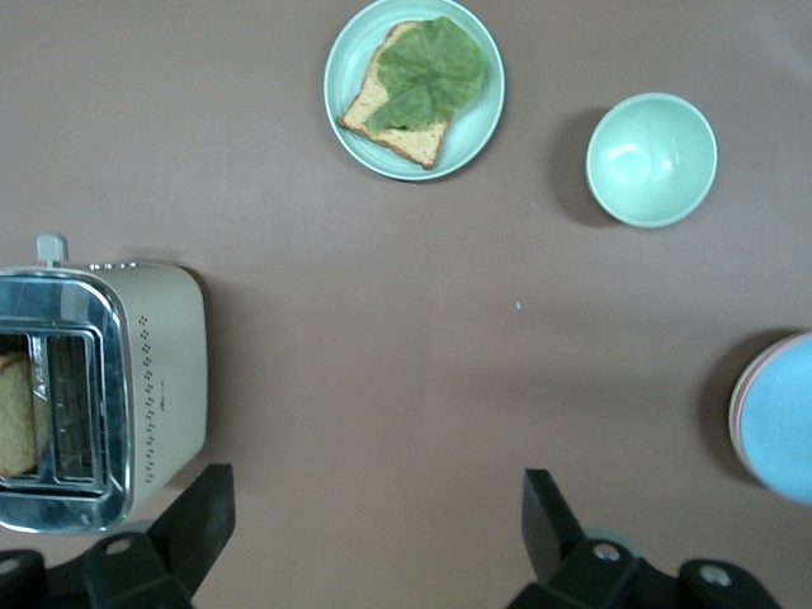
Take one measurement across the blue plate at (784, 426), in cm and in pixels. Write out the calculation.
Actual size ≈ 16.7 cm
Opposite edges: (770, 348), (770, 489)
Apparent size = 489 − 348 = 141 px
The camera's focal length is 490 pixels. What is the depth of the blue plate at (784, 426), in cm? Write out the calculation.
Distance from the camera = focal length × actual size ÷ apparent size = 490 × 16.7 ÷ 141 = 58.0 cm
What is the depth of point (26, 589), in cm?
9.4
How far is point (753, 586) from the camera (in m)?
0.094
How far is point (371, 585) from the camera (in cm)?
64.3
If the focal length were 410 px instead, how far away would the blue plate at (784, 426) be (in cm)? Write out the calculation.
Distance from the camera = focal length × actual size ÷ apparent size = 410 × 16.7 ÷ 141 = 48.6 cm
